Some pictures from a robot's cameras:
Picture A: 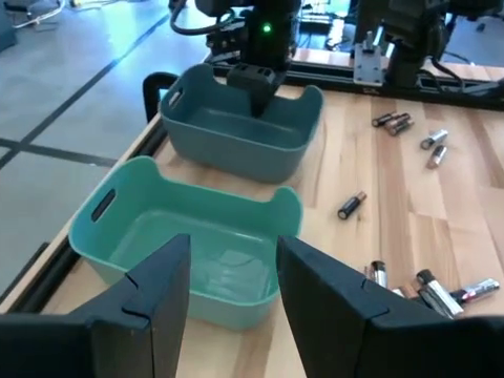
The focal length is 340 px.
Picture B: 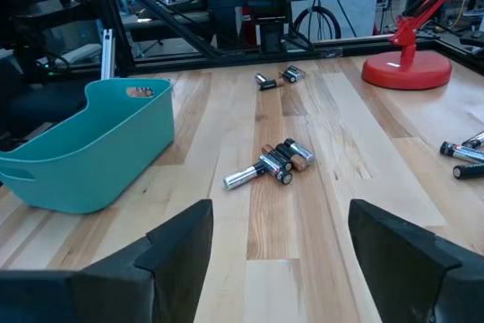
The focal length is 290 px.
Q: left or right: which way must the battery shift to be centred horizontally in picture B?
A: left
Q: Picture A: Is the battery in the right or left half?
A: right
